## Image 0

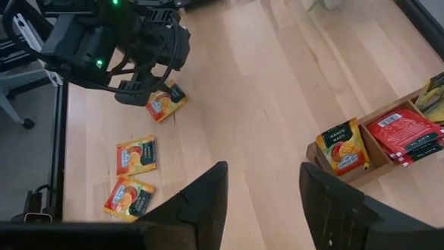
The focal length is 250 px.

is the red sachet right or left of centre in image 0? Right
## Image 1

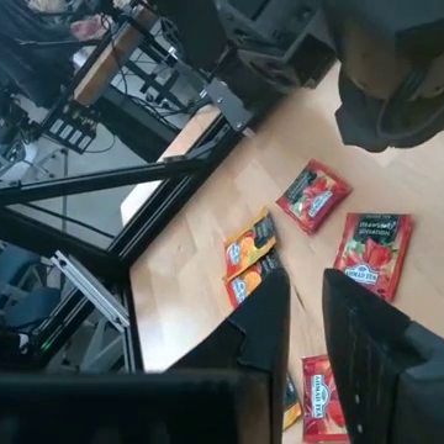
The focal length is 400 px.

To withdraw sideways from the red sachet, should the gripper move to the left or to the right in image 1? Left
